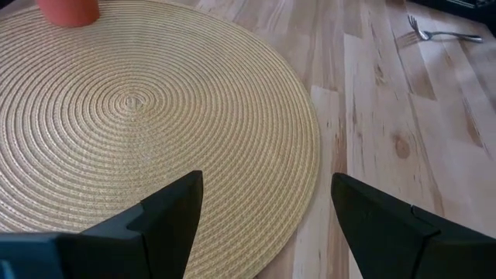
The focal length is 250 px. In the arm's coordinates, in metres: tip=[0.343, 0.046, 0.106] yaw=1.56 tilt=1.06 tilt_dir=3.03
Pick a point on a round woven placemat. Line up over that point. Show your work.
Round woven placemat: at (150, 95)
Going straight down, the gripper lands at: (238, 254)
Gap right in the picture ≈ -0.098 m
Gap up in the picture ≈ 0.144 m
Picture right, in the arm's axes = (cos(yaw), sin(yaw)) = (cos(1.56), sin(1.56)) = (0.011, 1.000)
Picture up, in the arm's axes = (-sin(yaw), cos(yaw)) = (-1.000, 0.011)
Move = gap right · picture right + gap up · picture up = -0.098 · (0.011, 1.000) + 0.144 · (-1.000, 0.011) = (-0.145, -0.096) m
Target = tip + move = (0.343, 0.046) + (-0.145, -0.096) = (0.198, -0.050) m
Distance to move = √((-0.145)² + (-0.096)²) = 0.174 m
Already lined up (within 0.02 m)? 0.174 ≥ 0.02, so no
